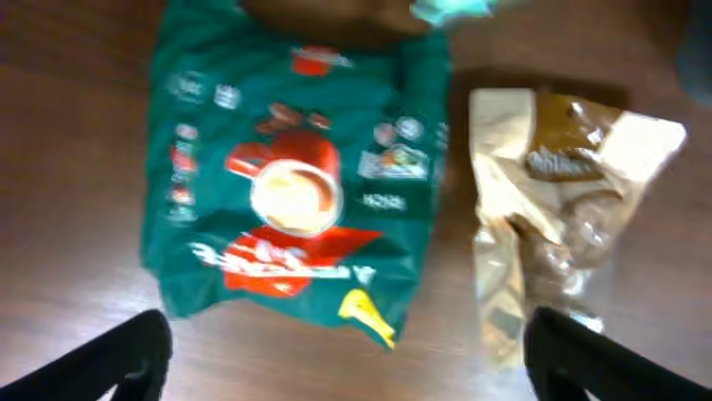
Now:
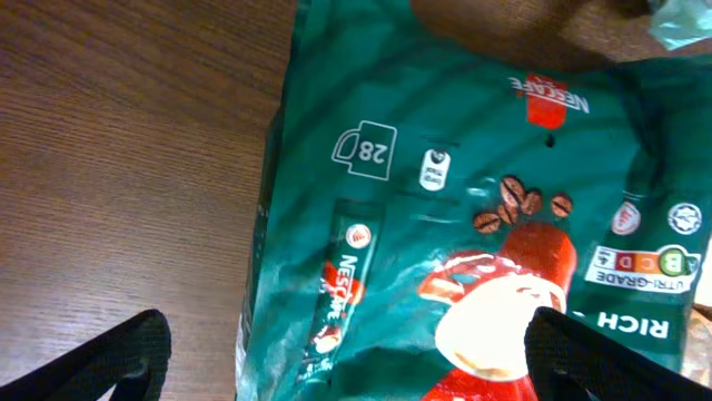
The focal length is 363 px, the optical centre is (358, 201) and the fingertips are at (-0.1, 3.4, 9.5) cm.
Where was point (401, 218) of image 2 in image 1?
[211, 124]
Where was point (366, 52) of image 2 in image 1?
[193, 38]
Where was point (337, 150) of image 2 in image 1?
[171, 87]
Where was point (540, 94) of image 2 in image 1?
[307, 56]
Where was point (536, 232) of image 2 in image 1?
[299, 134]
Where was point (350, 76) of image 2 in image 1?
[179, 50]
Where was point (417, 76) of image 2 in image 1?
[223, 48]
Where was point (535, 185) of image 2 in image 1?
[300, 108]
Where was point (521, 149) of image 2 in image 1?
[293, 88]
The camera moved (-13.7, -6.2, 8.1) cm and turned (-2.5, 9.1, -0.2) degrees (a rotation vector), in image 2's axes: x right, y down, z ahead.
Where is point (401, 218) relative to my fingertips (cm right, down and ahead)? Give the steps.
In image 1: (211, 124)
Lens distortion: small
Corrected for the turn = (211, 124) rotated by (2.5, -9.1, 0.2) degrees = (137, 99)
Disparity in x = 137 − 401 = -264 px
Pixels from centre = 137 − 358 = -221 px
Depth = (focal length × move right − pixels from centre × move ahead) ÷ disparity = (363 × (-13.7) − (-221) × 8.1) ÷ (-264) = (-4973.1 − (-1790.1)) ÷ (-264) = -3183 ÷ (-264) = 12.1 cm
Right of the camera = (x − centre x) × depth ÷ focal length = (401 − 358) × 12.1 ÷ 363 = 1.4 cm
Down from the camera = (y − centre y) × depth ÷ focal length = (218 − 201) × 12.1 ÷ 363 = 0.6 cm
Offset = (right, down, depth) − fingertips = (1.4, 0.6, 12.1) − (-0.1, 3.4, 9.5) = (1.5, -2.8, 2.6) cm
If I closed now, would that point be between the fingertips? no
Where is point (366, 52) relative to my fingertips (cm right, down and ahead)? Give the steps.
In image 1: (193, 38)
Lens distortion: small
Corrected for the turn = (193, 38) rotated by (2.5, -9.1, 0.2) degrees = (113, 1)
Disparity in x = 113 − 366 = -253 px
Pixels from centre = 113 − 358 = -245 px
Depth = (focal length × move right − pixels from centre × move ahead) ÷ disparity = (363 × (-13.7) − (-245) × 8.1) ÷ (-253) = (-4973.1 − (-1984.5)) ÷ (-253) = -2988.6 ÷ (-253) = 11.8 cm
Right of the camera = (x − centre x) × depth ÷ focal length = (366 − 358) × 11.8 ÷ 363 = 0.3 cm
Down from the camera = (y − centre y) × depth ÷ focal length = (52 − 201) × 11.8 ÷ 363 = -4.8 cm
Offset = (right, down, depth) − fingertips = (0.3, -4.8, 11.8) − (-0.1, 3.4, 9.5) = (0.4, -8.2, 2.3) cm
If I closed now, would that point be between the fingertips? no
